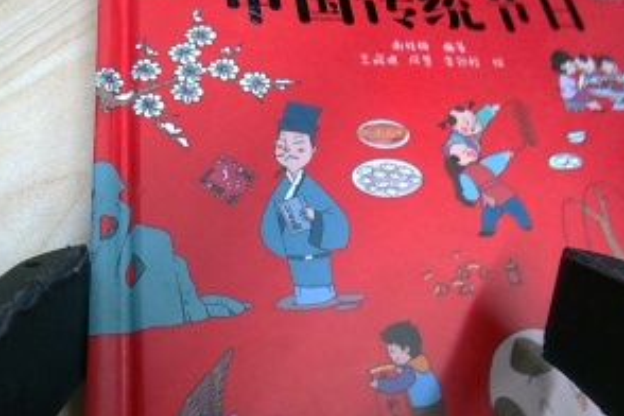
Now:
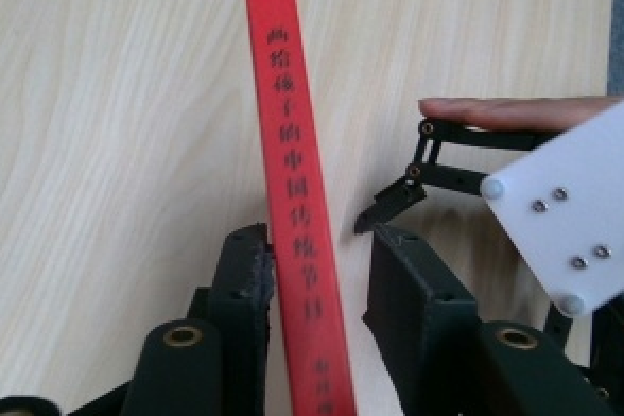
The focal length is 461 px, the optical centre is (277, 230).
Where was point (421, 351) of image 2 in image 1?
on the gripper
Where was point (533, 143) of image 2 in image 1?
out of view
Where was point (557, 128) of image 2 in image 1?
out of view
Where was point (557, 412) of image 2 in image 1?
on the gripper
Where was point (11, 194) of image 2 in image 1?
out of view
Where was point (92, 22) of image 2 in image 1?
out of view
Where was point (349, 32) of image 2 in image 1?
out of view
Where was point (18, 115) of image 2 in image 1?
out of view
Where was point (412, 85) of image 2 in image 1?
out of view
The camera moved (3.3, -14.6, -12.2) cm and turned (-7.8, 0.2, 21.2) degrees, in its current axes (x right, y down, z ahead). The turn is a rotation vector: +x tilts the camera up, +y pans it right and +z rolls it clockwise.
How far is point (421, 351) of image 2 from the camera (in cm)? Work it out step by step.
Match in image 1: it moves with the camera, so can't triangulate
Depth by eye ≈ 7.7 cm
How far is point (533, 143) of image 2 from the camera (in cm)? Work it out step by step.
Match in image 1: out of view, so can't triangulate
Depth by eye ≈ 20.3 cm
